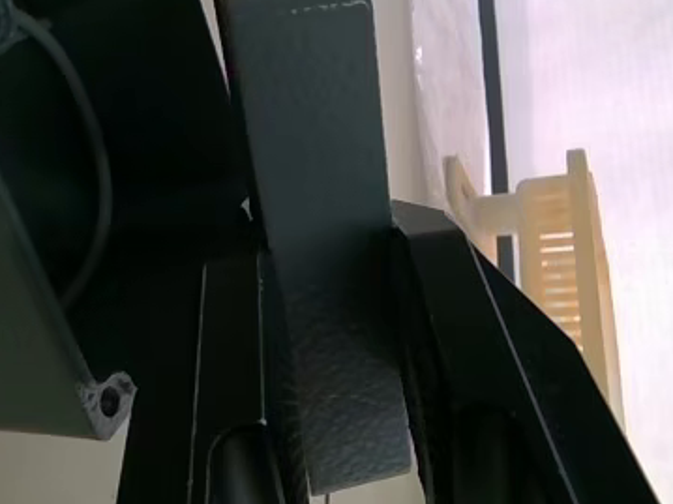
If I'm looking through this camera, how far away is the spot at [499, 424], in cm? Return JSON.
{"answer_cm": 6.6}
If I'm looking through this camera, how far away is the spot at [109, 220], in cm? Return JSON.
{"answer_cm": 13.6}
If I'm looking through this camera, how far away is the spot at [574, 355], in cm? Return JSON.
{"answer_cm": 7.3}
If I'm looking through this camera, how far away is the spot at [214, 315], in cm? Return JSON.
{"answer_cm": 7.8}
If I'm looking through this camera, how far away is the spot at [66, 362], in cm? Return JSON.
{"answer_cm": 10.1}
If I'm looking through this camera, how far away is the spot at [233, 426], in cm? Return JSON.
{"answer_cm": 6.5}
